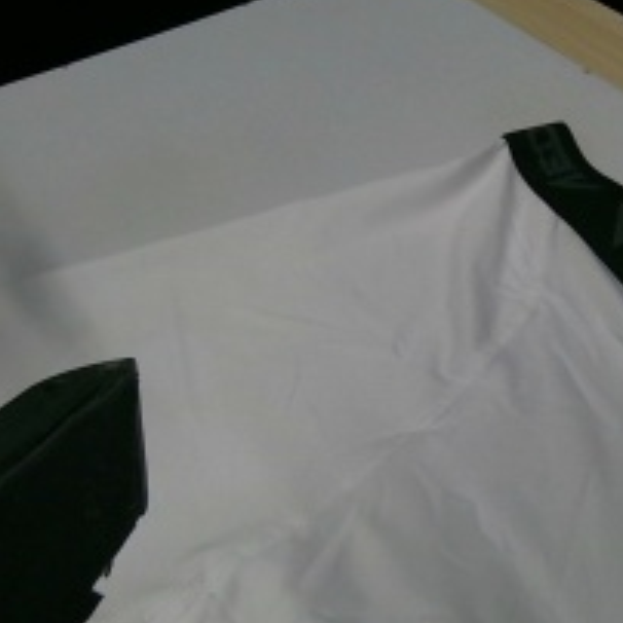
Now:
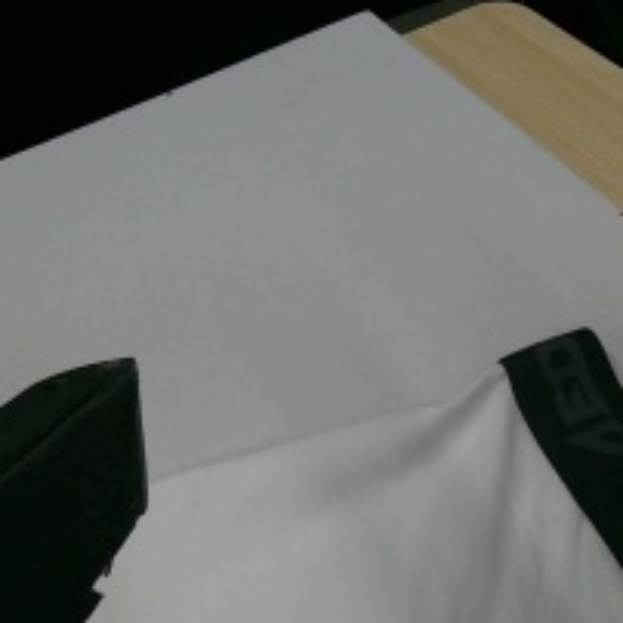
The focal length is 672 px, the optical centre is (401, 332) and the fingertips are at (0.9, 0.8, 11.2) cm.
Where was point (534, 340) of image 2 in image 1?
[522, 126]
